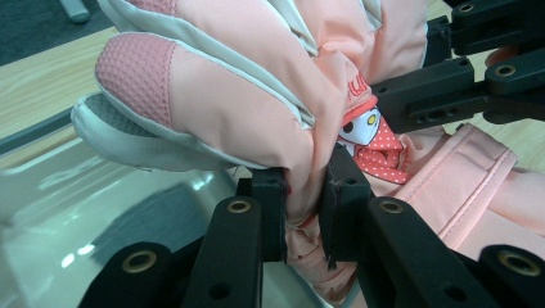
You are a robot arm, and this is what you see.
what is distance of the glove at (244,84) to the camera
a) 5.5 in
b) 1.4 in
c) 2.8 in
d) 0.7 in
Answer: c
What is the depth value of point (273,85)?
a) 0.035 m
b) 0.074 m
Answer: b
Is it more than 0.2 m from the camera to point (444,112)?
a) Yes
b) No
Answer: b
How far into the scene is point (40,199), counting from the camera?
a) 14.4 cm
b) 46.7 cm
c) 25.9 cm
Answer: c
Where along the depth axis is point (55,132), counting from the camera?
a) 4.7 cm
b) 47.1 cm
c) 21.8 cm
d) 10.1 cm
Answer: c
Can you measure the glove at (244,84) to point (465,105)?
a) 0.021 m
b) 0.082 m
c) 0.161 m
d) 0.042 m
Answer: b
